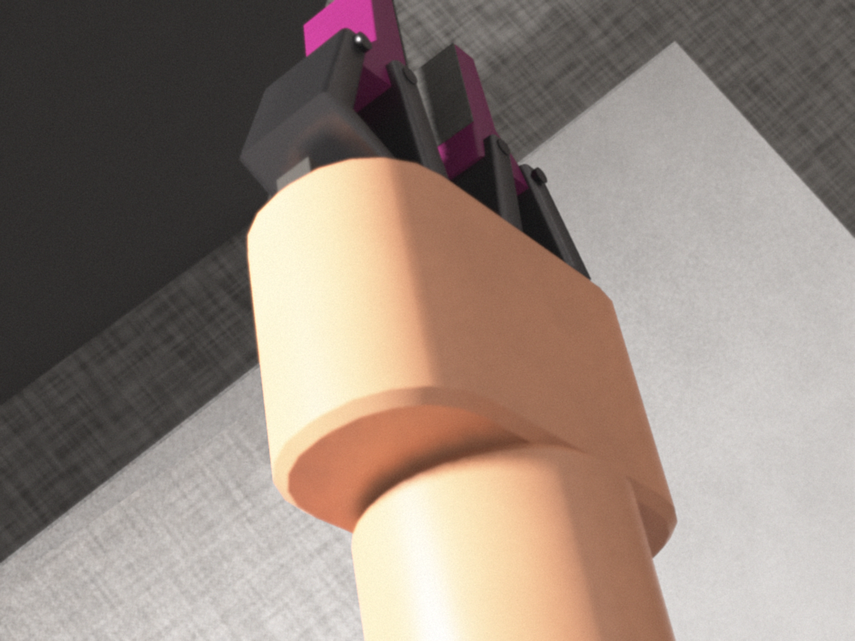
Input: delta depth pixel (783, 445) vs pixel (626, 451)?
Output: 42.4 cm
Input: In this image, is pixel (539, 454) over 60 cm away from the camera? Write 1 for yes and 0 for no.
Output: 0
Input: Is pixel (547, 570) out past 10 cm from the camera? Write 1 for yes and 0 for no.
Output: 1
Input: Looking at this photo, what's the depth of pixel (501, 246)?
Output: 28.7 cm
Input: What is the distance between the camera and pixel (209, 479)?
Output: 63.8 cm
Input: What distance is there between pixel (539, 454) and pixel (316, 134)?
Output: 8.2 cm
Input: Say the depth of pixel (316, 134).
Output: 28.9 cm
